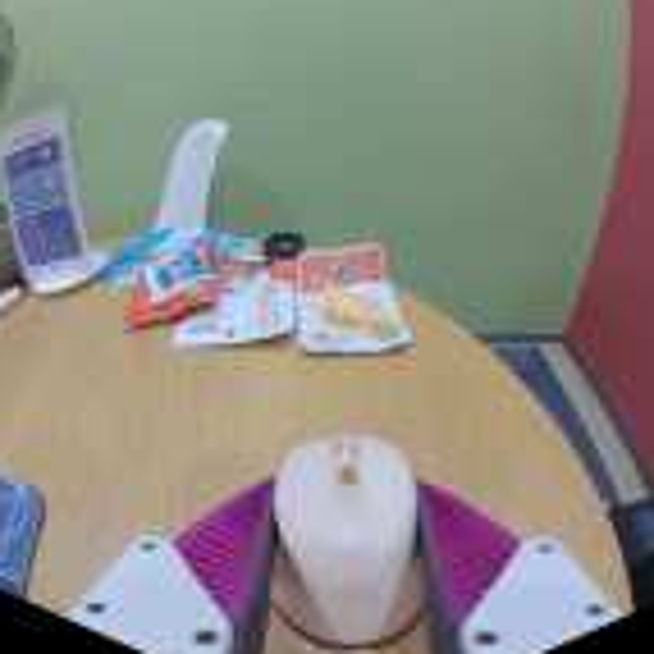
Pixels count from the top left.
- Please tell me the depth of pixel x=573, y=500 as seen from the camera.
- 18.7 cm.
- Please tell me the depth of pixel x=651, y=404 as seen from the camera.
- 91.7 cm.
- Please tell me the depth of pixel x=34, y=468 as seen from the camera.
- 19.5 cm.
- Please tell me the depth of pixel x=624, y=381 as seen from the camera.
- 106.9 cm.
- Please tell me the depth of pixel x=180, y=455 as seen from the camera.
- 21.9 cm.
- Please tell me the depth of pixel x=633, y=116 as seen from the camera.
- 86.7 cm.
